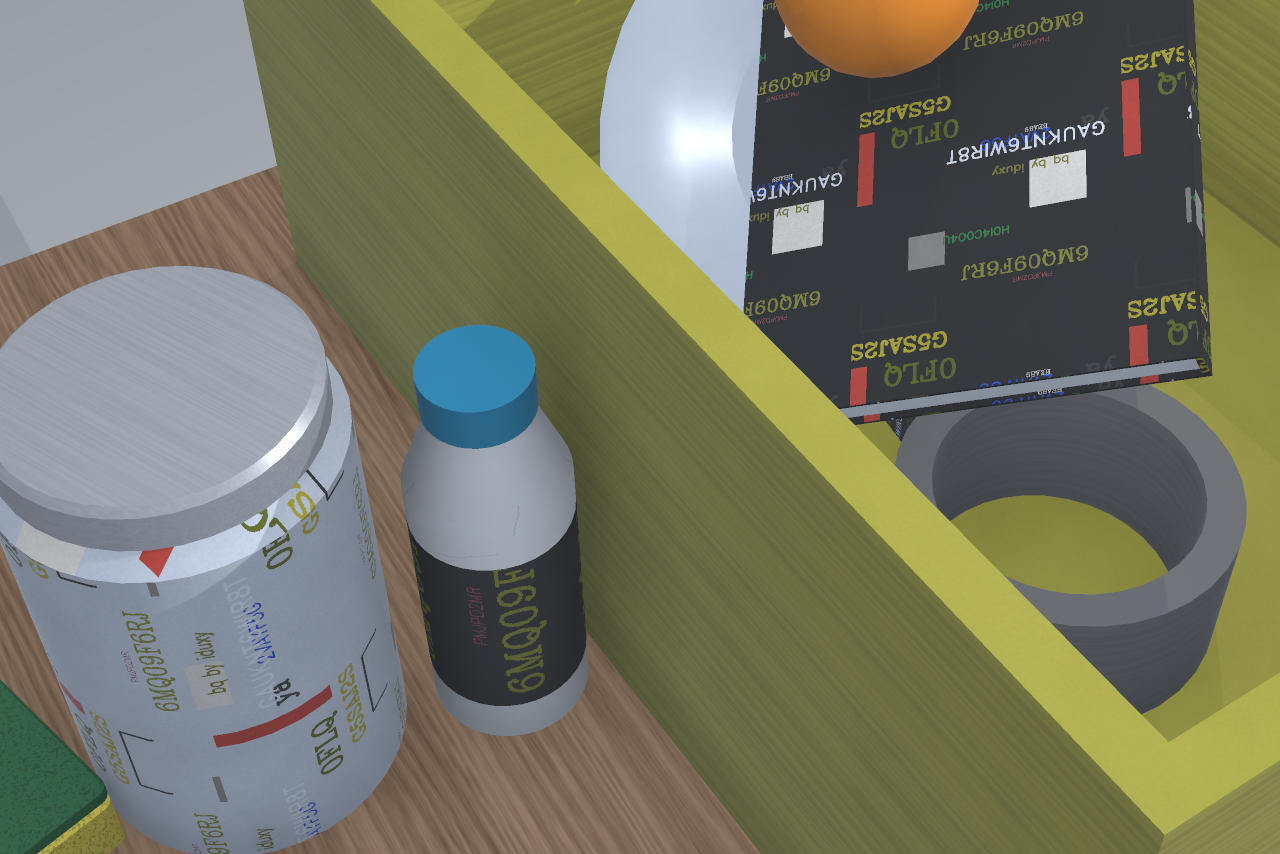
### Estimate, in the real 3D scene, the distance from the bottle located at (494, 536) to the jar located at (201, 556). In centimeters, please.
8.1 centimetres

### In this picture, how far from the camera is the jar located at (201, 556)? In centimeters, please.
44.3 centimetres

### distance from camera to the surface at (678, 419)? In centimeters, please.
45.2 centimetres

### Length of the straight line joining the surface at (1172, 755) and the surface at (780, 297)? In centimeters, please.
23.5 centimetres

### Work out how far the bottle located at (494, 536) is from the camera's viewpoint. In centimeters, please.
49.5 centimetres

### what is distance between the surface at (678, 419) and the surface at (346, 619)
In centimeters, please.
10.3 centimetres

